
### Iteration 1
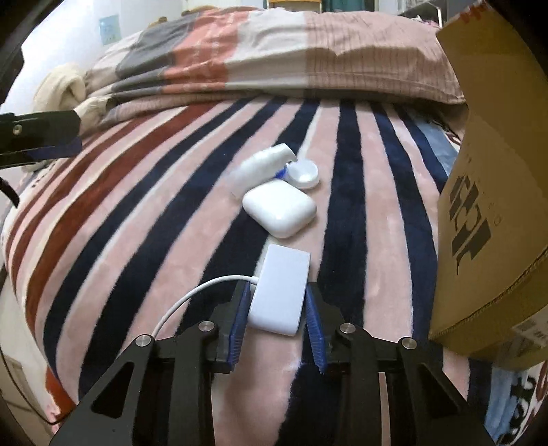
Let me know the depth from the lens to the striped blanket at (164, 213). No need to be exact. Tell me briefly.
Its depth is about 17 cm.
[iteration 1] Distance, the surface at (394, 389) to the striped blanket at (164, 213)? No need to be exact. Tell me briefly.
Around 20 cm.

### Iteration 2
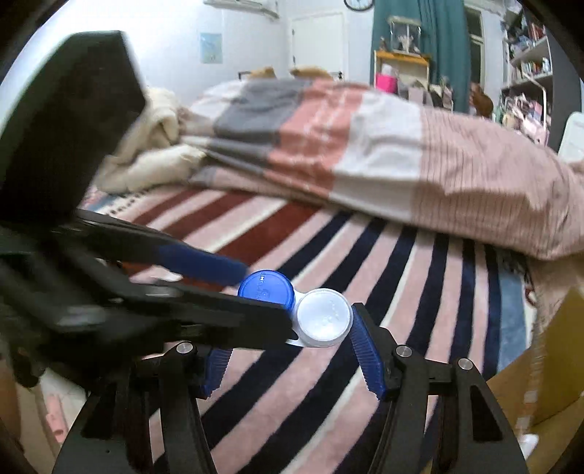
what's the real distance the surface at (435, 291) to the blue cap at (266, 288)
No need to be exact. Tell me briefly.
They're about 30 cm apart.
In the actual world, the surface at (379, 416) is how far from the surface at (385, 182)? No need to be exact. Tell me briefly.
Around 36 cm.
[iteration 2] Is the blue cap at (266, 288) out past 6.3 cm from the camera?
Yes
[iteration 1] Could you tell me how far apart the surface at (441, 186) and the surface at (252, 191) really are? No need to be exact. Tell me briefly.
~22 cm
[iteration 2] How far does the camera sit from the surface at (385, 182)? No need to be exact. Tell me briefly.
Close to 37 cm.
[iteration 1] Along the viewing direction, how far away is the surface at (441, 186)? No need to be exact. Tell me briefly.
Estimated at 19 cm.
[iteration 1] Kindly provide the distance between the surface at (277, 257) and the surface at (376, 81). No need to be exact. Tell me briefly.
I get 39 cm.
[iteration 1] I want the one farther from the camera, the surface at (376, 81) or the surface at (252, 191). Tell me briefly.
The surface at (376, 81), I'd say.
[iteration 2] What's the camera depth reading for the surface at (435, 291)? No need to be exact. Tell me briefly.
Around 29 cm.
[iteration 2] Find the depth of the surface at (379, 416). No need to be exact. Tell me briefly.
Around 17 cm.
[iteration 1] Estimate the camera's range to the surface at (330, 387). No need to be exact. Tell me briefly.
About 9 cm from the camera.
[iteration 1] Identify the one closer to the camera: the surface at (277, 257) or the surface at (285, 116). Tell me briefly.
The surface at (277, 257) sits closer.
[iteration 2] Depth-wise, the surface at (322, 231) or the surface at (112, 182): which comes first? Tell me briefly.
The surface at (322, 231), I think.
